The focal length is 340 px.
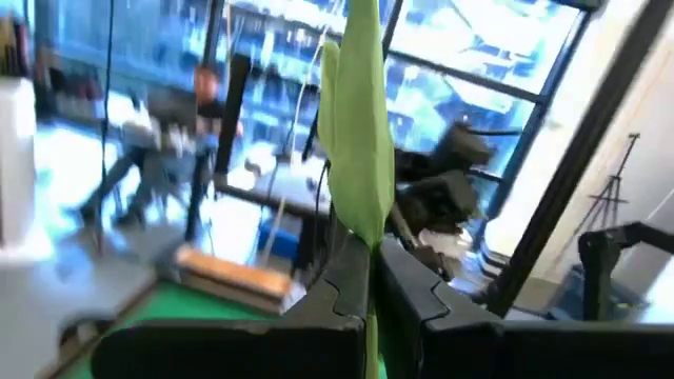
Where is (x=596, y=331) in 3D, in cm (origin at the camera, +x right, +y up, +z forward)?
(2.6, -1.4, 3.5)

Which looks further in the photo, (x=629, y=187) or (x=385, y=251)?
(x=629, y=187)

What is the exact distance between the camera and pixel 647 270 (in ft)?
8.13

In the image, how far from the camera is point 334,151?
0.345 feet

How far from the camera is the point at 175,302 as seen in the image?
718mm

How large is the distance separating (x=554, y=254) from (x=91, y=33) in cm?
446.2

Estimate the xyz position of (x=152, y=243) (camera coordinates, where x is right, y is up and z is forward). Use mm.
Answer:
(-1376, -376, 2484)

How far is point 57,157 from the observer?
3.04 meters

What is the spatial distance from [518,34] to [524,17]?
130 mm

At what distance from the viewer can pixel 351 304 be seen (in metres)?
0.06

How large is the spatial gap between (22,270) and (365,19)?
266.6 cm

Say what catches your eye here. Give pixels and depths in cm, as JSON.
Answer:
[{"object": "broad green leaf", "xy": [358, 137], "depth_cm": 10.1}]

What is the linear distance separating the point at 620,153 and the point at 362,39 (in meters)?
3.38

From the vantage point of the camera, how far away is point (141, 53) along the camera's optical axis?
9.854ft

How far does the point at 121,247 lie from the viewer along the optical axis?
2354 mm

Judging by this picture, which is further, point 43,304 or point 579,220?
point 579,220

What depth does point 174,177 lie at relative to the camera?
105.35 inches
